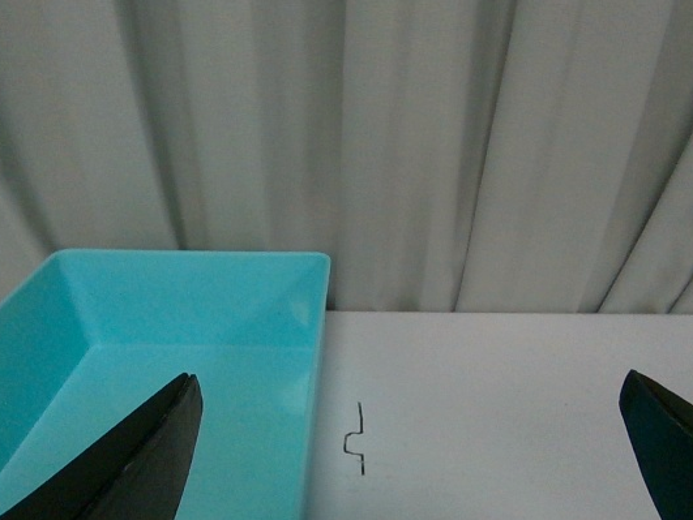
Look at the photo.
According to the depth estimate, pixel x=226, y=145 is 0.444 m from the camera.
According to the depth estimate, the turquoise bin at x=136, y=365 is 0.474 m from the camera.
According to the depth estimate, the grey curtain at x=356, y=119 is 0.431 m from the camera.
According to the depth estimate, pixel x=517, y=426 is 0.421 m from the camera.
